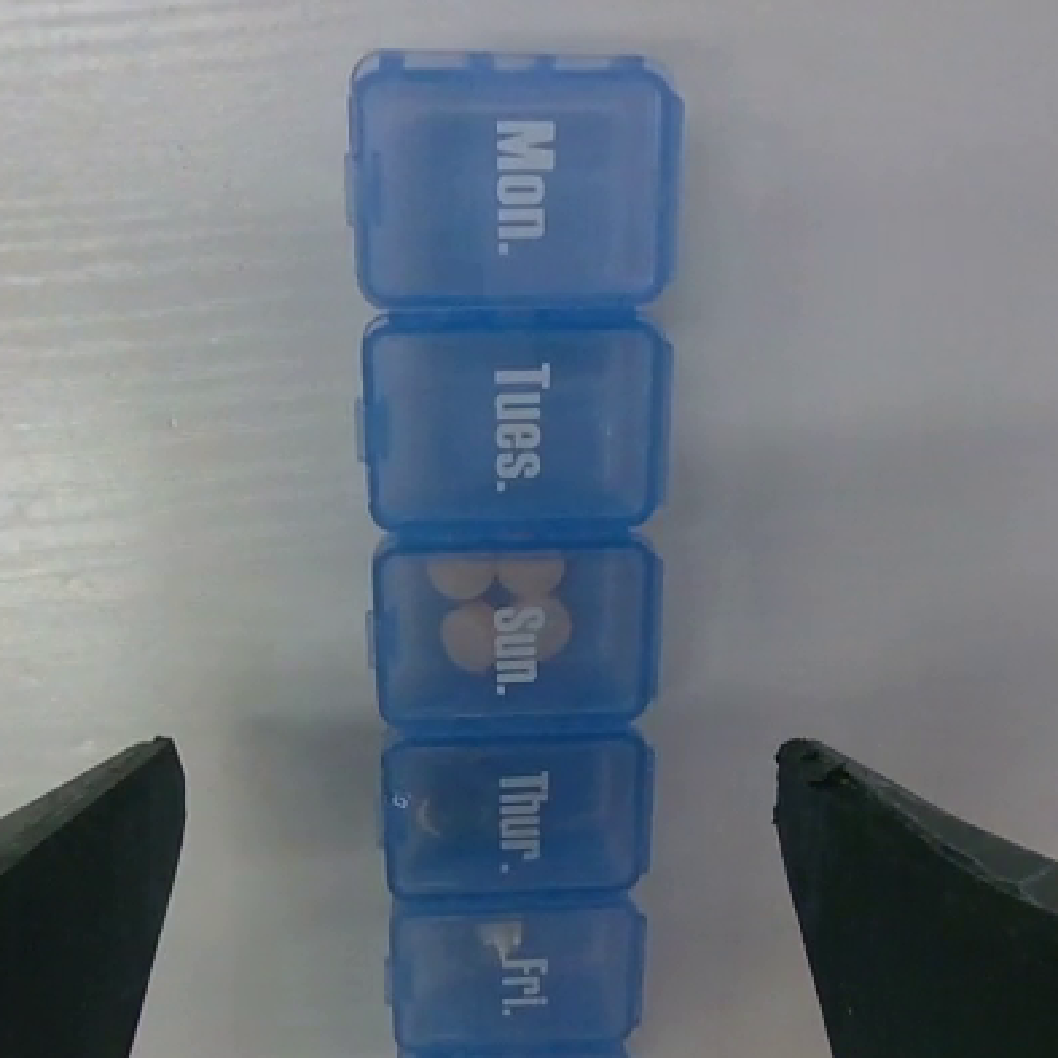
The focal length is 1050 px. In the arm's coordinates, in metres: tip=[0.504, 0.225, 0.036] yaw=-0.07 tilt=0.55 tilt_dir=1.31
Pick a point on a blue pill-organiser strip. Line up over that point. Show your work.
Blue pill-organiser strip: pixel (511, 613)
Going straight down, the gripper lands at: (477, 757)
Offset right in the picture ≈ 0.005 m
Offset up in the picture ≈ 0.021 m
Picture right, in the arm's axes = (cos(yaw), sin(yaw)) = (cos(-0.07), sin(-0.07)) = (0.998, -0.070)
Picture up, in the arm's axes = (-sin(yaw), cos(yaw)) = (0.070, 0.998)
Move = offset right · picture right + offset up · picture up = 0.005 · (0.998, -0.070) + 0.021 · (0.070, 0.998) = (0.006, 0.021) m
New position = tip + move = (0.504, 0.225) + (0.006, 0.021) = (0.510, 0.246) m
Distance to move = √(0.006² + 0.021²) = 0.022 m
Lined up to begin with (within 0.02 m)? 0.022 ≥ 0.02, so no
